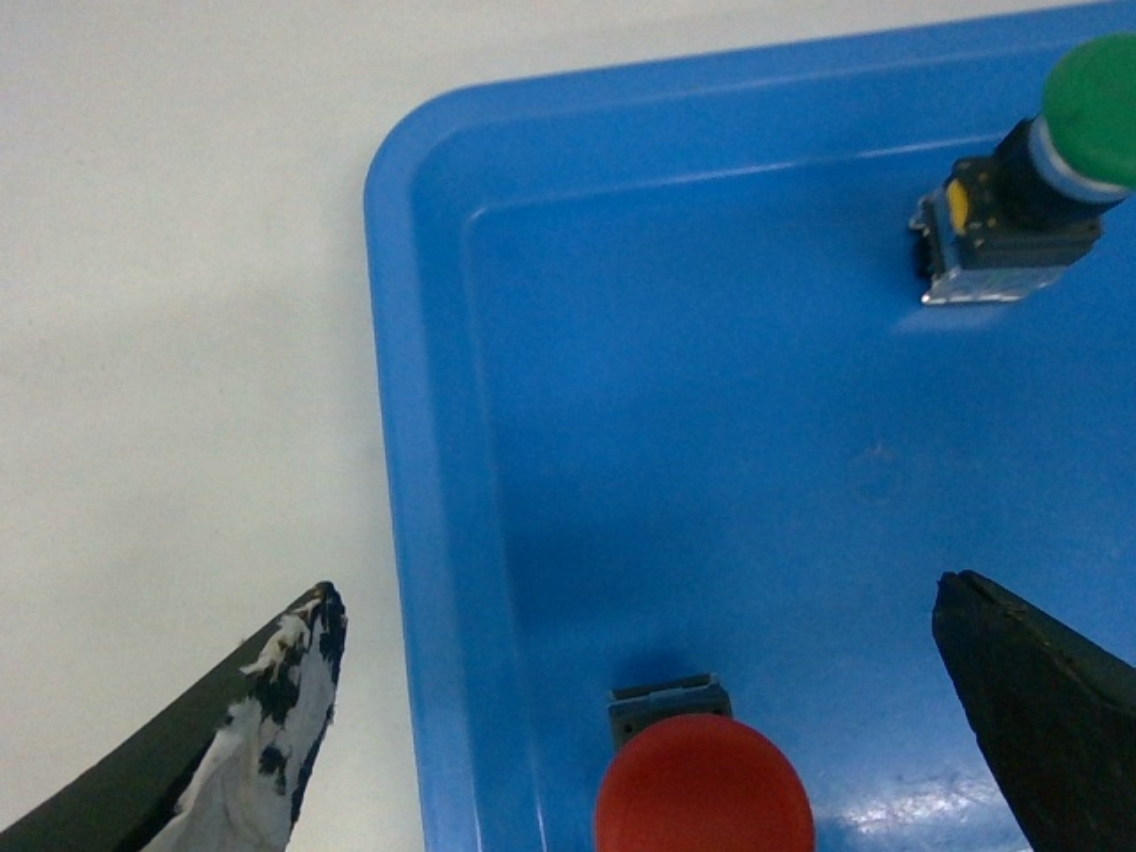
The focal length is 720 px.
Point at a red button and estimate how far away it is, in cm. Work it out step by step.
Location: (703, 806)
Opposite edges: (604, 782), (801, 782)
Apparent size = 801 − 604 = 197 px
Real size ≈ 3.5 cm
Distance from the camera = focal length × real size / apparent size = 720 × 3.5 / 197 = 12.8 cm
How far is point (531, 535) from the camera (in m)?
0.213
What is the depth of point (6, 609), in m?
0.213
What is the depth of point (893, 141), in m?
0.238
